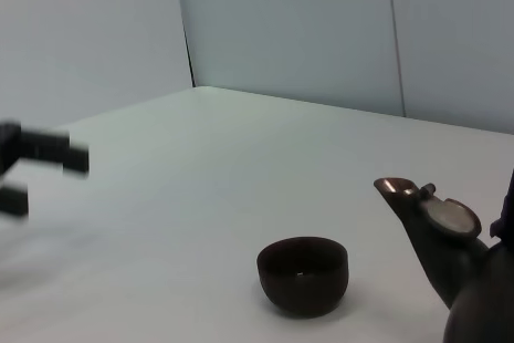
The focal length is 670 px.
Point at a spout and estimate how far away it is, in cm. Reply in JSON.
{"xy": [451, 255], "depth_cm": 27.2}
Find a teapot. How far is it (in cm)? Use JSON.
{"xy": [485, 284], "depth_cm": 23.8}
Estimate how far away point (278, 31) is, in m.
0.85
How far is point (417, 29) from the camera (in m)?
0.67
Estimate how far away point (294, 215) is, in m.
0.51
